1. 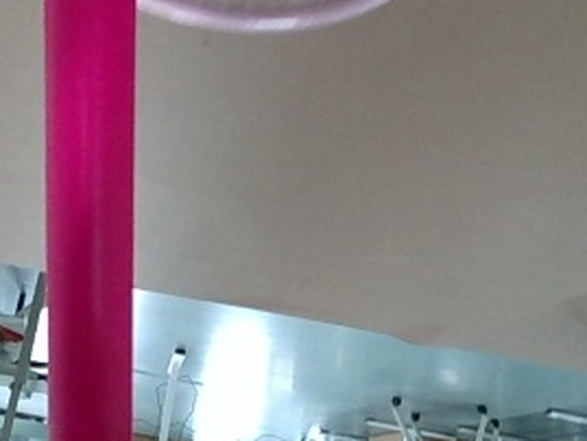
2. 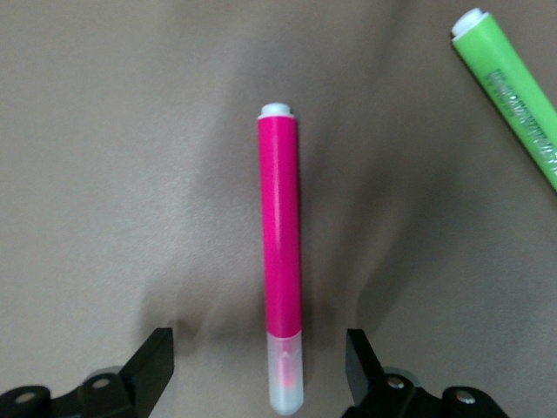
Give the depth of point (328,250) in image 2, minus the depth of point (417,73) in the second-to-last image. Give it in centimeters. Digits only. -25.3
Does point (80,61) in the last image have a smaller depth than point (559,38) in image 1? yes
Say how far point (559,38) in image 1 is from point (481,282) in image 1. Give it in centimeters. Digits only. 33.1
